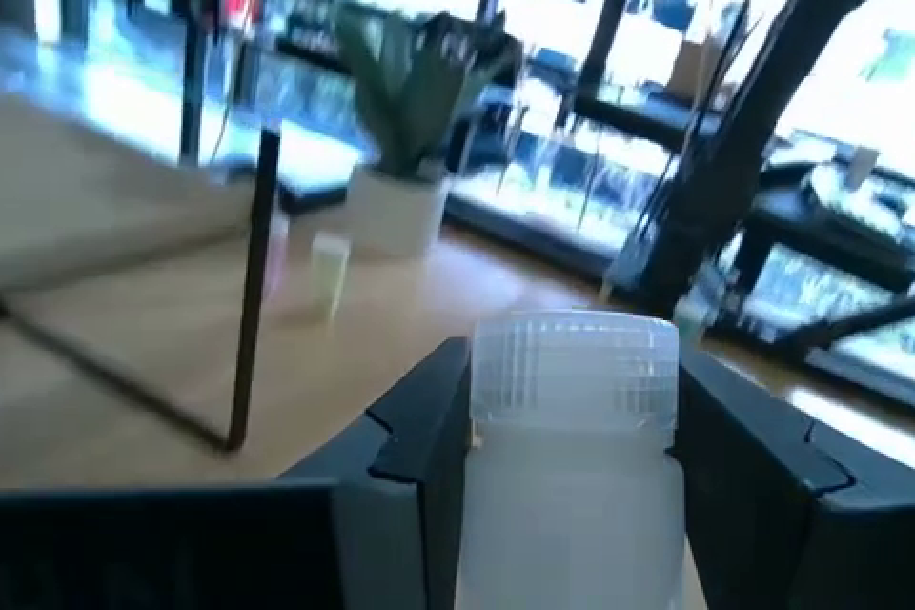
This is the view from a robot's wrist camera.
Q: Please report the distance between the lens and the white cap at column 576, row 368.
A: 8.3 centimetres
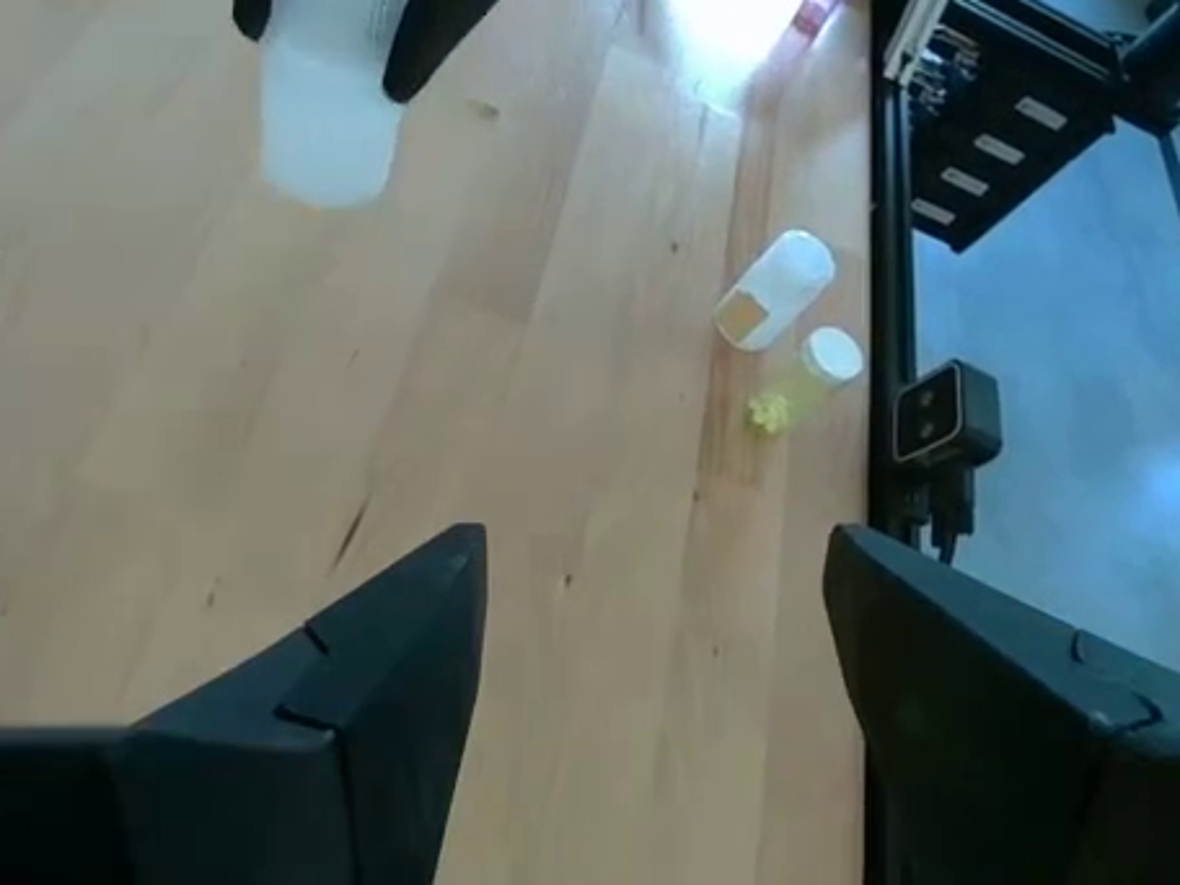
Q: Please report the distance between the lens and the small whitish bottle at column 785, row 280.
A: 39.2 centimetres
